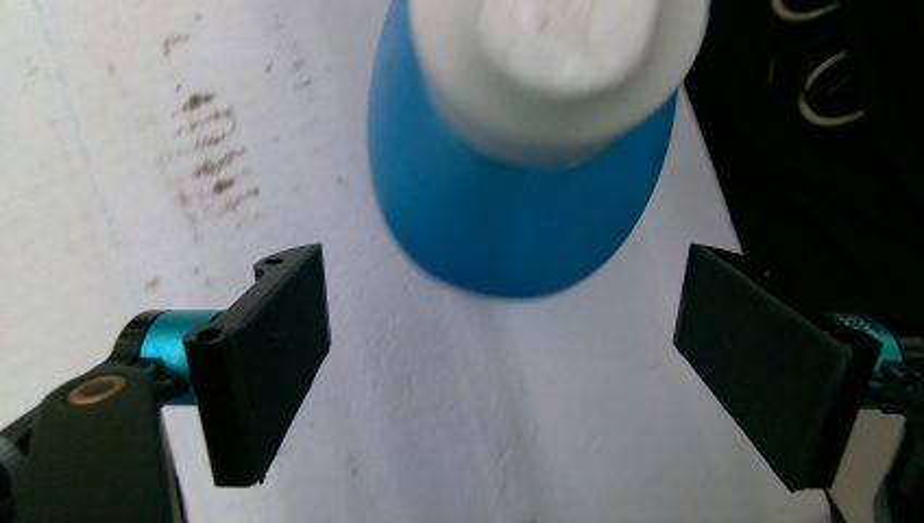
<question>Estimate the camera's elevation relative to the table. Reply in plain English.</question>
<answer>The camera is at 23.8 cm.</answer>
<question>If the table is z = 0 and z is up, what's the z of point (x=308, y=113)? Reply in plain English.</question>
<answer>Its height is 0.0 cm.</answer>
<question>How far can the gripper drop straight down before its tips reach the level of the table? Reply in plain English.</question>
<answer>The drop is 12.4 cm.</answer>
